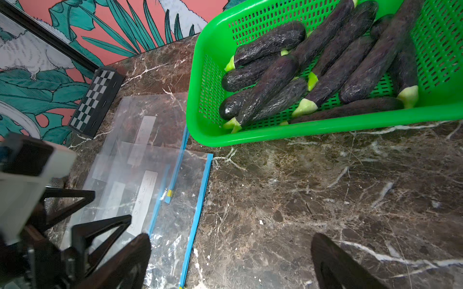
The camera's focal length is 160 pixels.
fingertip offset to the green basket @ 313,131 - Right: 10.1cm, up: 1.7cm, forward: 12.4cm.
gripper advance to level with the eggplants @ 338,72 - 22.5cm.
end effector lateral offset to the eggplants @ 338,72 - Right: 17.4cm.
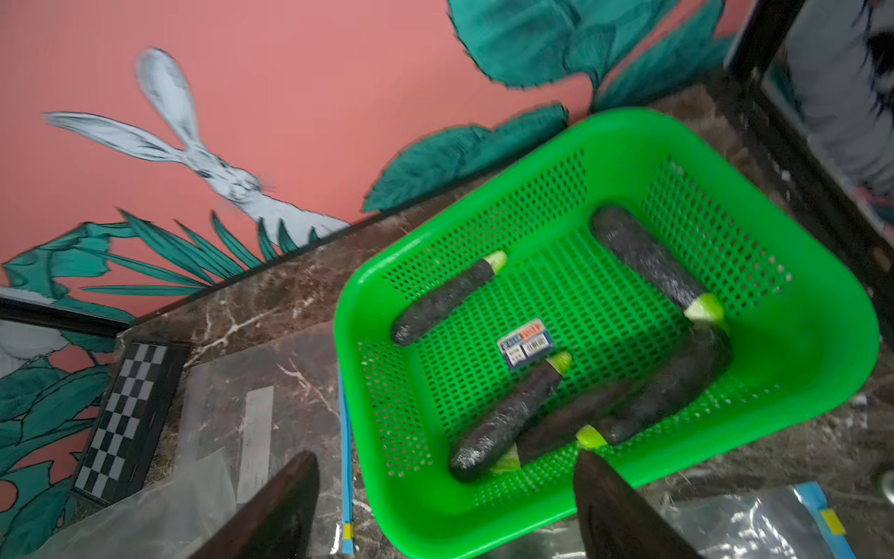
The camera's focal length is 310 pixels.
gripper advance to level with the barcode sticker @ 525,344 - 22.3cm.
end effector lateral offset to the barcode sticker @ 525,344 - Right: 9.0cm.
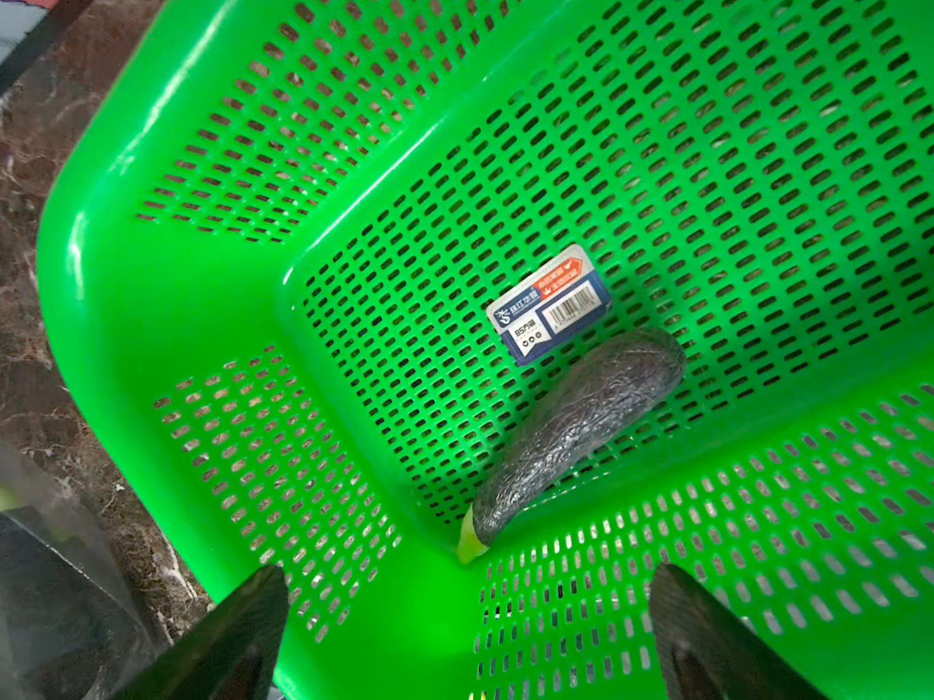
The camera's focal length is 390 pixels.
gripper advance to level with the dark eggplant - 8.3cm.
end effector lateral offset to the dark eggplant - Right: 4.9cm.
